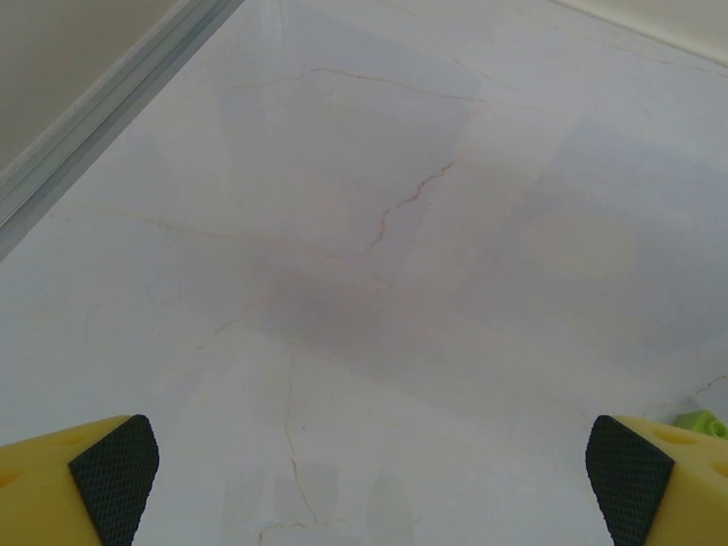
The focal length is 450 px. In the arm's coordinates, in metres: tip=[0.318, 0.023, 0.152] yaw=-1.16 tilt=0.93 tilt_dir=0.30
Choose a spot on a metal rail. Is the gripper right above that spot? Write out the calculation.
Metal rail: at (114, 101)
Where the gripper would land: (331, 474)
Offset right in the image ≈ -0.157 m
Offset up in the image ≈ 0.234 m
Image right, in the arm's axes = (cos(yaw), sin(yaw)) = (cos(-1.16), sin(-1.16)) = (0.399, -0.917)
Image up, in the arm's axes = (-sin(yaw), cos(yaw)) = (0.917, 0.399)
Move = offset right * image right + offset up * image up = -0.157 * (0.399, -0.917) + 0.234 * (0.917, 0.399) = (0.152, 0.237) m
Target = tip + move = (0.318, 0.023) + (0.152, 0.237) = (0.470, 0.260) m
Length of the move = sqrt(0.152^2 + 0.237^2) = 0.282 m
Lined up (within 0.02 m)? 0.282 >= 0.02, so no
